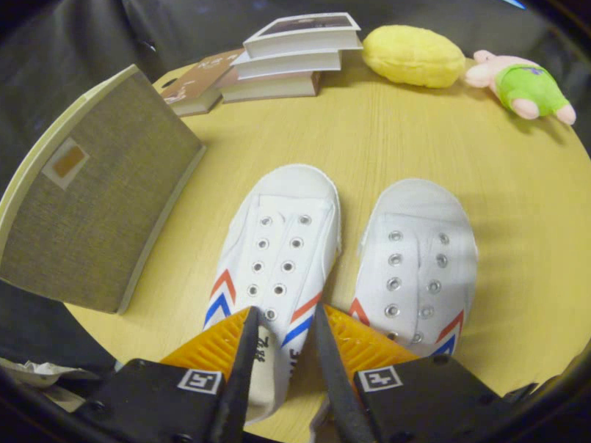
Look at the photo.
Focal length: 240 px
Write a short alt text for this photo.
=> A gripper reaches towards a pair of white striped sneakers on a wooden table with books and soft toys behind.
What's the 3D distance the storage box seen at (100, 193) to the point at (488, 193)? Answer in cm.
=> 40.5
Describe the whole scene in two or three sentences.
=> A pair of white canvas shoes with red and blue stripes sits on a light wooden table, with orange and black gripper fingers reaching in from the bottom. A grey-brown fabric-like box or case stands on the left, and a few books are stacked at the back. A yellow plush item and a pink and green soft toy lie towards the back right.
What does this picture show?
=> It shows a gripper's view of two white laceless canvas shoes on a table, surrounded by a grey-brown box, some books and soft toys.
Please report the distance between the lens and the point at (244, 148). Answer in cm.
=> 30.2
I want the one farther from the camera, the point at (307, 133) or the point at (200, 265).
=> point at (307, 133)
